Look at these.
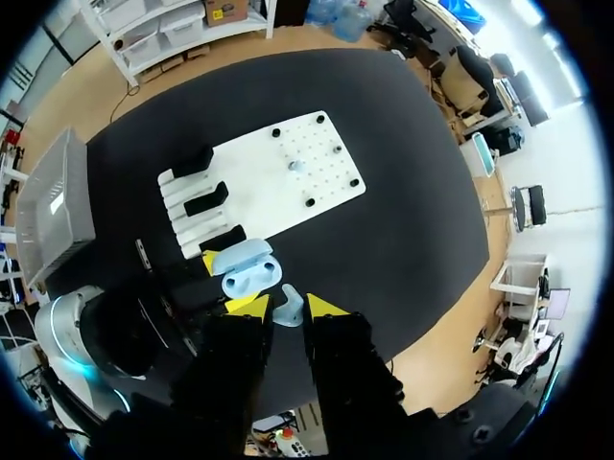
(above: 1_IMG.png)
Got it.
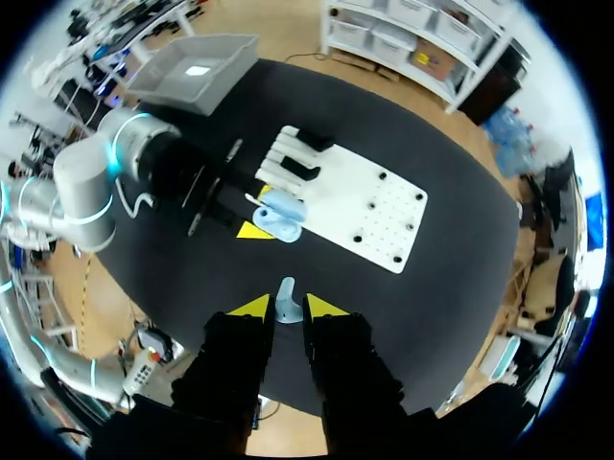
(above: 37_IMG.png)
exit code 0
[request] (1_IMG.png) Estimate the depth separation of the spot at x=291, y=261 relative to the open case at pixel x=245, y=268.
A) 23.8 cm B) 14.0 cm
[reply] B
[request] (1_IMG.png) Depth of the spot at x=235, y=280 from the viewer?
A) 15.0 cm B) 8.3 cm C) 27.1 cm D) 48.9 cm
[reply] A
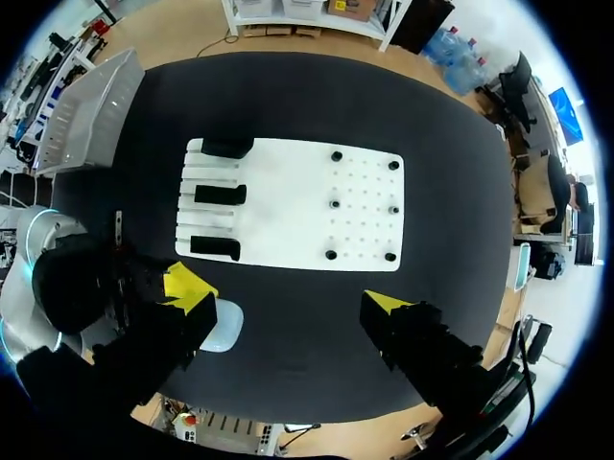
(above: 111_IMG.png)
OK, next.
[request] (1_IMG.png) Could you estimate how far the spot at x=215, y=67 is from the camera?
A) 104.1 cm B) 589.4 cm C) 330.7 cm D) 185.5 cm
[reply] A
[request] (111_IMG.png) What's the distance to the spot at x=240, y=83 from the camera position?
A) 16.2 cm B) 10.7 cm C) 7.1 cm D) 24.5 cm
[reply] D
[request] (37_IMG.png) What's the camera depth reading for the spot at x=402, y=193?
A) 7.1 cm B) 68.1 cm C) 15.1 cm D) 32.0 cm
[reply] D
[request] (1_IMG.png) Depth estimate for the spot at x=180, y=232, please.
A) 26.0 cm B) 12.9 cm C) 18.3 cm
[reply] A
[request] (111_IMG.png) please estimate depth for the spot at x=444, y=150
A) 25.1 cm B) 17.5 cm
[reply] A
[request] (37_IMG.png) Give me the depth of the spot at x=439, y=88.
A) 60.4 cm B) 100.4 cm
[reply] B
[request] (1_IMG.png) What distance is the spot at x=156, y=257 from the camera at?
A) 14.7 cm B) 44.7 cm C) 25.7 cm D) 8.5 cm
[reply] C
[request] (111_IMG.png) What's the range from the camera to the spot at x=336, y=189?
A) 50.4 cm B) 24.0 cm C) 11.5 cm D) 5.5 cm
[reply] B
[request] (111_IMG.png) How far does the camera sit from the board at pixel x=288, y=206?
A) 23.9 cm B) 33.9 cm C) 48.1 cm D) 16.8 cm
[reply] A
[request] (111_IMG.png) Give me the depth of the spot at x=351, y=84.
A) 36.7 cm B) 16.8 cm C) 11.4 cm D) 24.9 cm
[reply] D
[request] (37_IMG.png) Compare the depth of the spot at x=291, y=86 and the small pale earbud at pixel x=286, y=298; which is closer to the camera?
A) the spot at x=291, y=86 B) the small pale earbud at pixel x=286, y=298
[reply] B
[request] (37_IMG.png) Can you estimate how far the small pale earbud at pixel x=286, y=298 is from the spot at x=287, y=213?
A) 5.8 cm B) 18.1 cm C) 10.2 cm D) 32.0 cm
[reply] C
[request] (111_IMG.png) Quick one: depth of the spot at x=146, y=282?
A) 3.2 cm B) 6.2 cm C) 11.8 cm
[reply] C
